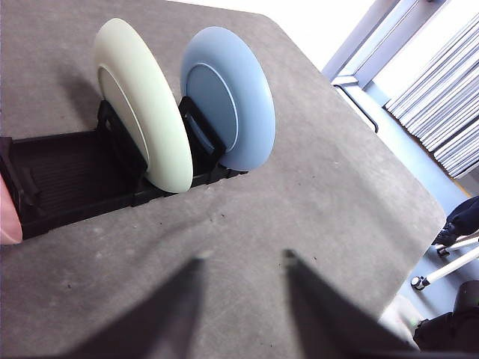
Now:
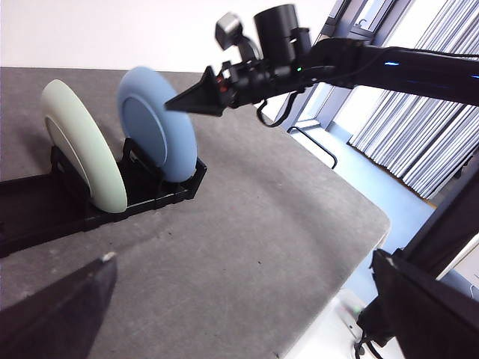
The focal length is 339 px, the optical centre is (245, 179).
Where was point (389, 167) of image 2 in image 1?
[422, 139]
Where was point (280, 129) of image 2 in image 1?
[337, 93]
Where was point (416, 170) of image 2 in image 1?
[451, 147]
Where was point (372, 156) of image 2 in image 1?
[407, 125]
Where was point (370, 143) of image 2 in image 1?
[407, 111]
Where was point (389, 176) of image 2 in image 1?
[421, 149]
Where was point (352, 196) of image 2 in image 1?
[409, 183]
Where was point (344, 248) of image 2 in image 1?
[400, 246]
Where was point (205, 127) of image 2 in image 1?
hidden
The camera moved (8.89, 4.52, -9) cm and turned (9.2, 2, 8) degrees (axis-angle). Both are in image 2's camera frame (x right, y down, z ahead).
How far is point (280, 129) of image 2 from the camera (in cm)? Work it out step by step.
Match in image 1: (337, 93)
Lens distortion: small
With the camera's turn undone = (337, 93) rotated by (-9.2, -2, -8) degrees = (313, 139)
Parallax in x = 313 - 280 = 33 px
Pixels from centre = 313 - 245 = 68 px
Depth = (focal length * move right - pixels from centre * move ahead) / parallax = (339 * 8.89 - 68 * (-9)) / 33 = (3013.71 - (-612)) / 33 = 3625.71 / 33 = 109.9 cm
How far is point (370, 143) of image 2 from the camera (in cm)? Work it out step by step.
Match in image 1: (407, 111)
Lens distortion: small
With the camera's turn undone = (407, 111) rotated by (-9.2, -2, -8) degrees = (382, 147)
Parallax in x = 382 - 370 = 12 px
Pixels from centre = 382 - 245 = 137 px
Depth = (focal length * move right - pixels from centre * move ahead) / parallax = (339 * 8.89 - 137 * (-9)) / 12 = (3013.71 - (-1233)) / 12 = 4246.71 / 12 = 353.9 cm
